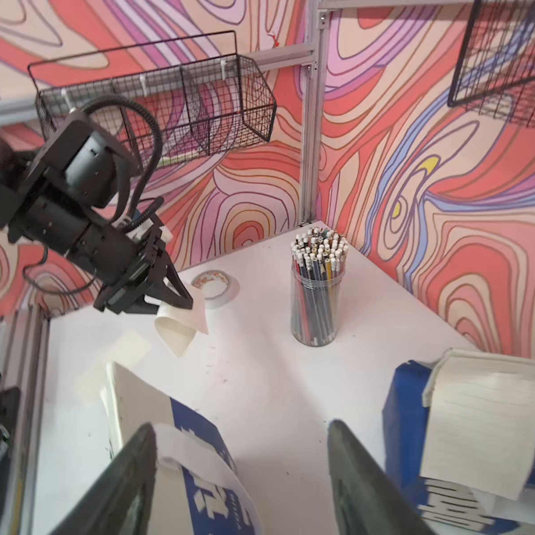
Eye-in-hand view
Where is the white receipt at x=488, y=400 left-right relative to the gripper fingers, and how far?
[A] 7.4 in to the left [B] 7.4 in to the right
B
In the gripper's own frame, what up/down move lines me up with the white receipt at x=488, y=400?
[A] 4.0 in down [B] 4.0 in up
A
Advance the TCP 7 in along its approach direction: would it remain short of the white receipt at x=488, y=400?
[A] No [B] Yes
A
